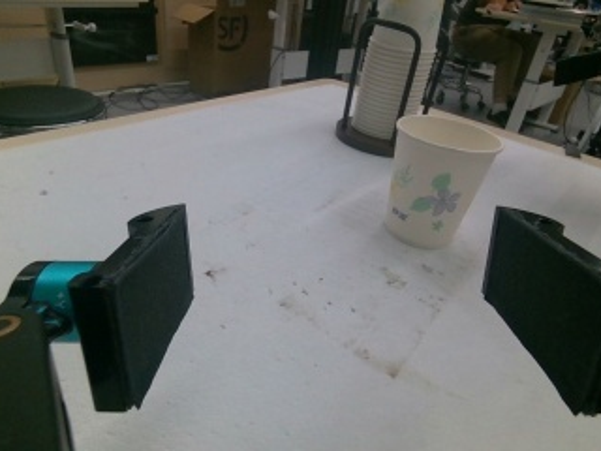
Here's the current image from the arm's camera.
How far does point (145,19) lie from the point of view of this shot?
Depth: 97.4 inches.
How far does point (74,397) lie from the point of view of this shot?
Depth: 6.7 inches.
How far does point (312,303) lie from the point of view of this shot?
Depth: 9.3 inches.
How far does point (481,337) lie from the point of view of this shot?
Depth: 9.1 inches.
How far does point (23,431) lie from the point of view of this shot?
Depth: 1.8 inches.
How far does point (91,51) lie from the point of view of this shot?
Depth: 89.5 inches.
